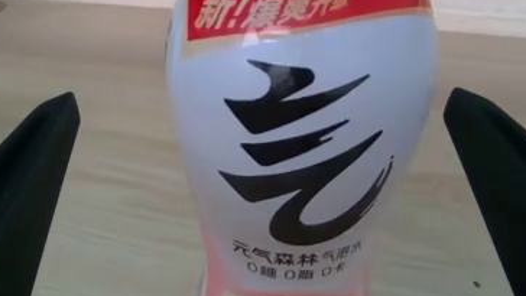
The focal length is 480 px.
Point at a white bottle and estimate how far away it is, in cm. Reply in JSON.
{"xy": [301, 52], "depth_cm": 8.6}
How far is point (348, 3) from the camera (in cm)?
8.5
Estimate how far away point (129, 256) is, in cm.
25.3
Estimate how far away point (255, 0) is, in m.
0.088
